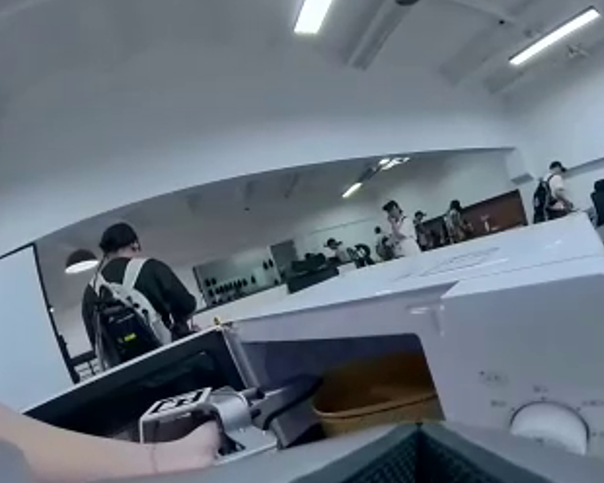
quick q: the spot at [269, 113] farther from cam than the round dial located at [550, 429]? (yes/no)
Yes
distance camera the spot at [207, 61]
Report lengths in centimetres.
306.1 cm
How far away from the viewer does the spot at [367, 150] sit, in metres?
3.282 m
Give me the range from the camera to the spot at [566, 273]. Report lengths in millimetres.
85 mm
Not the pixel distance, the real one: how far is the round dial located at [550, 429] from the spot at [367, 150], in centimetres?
344.5 cm
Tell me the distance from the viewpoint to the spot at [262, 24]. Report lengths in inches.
109.0 in
